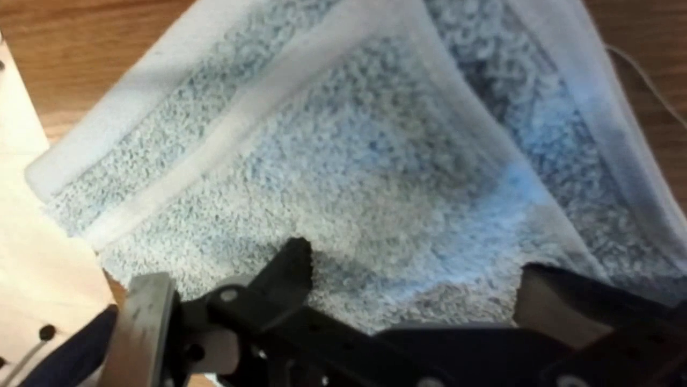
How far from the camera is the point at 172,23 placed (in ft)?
0.444

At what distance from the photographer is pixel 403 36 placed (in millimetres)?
114

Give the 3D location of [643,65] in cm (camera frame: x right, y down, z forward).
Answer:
(8.0, -3.5, 10.6)

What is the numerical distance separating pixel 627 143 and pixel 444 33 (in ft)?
0.196

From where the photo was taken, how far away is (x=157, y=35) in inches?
5.48

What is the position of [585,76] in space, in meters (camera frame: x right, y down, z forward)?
(0.065, -0.032, 0.106)

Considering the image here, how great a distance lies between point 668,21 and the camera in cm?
10.1

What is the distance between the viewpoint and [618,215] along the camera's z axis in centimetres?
11.9

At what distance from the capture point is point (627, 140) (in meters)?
0.109

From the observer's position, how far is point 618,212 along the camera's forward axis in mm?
118

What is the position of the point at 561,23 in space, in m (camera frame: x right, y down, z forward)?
(0.056, -0.045, 0.103)

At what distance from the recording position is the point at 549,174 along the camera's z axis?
11.9cm

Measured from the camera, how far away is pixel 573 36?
0.340ft
